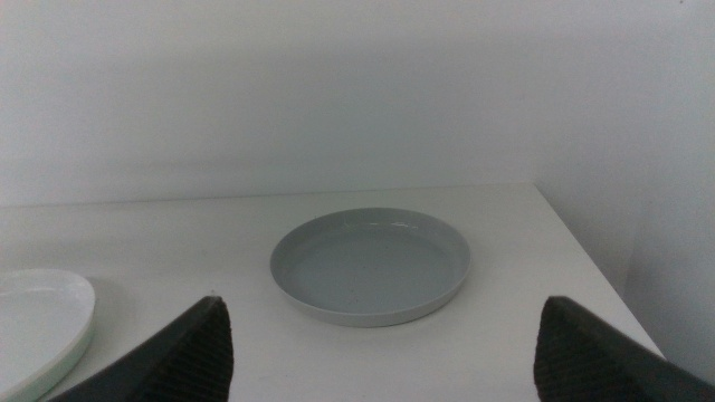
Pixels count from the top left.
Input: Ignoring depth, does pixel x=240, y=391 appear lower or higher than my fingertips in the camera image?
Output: lower
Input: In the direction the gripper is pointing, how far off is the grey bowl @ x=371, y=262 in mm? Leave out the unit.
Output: 340
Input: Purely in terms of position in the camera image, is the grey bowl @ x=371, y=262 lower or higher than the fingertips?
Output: higher
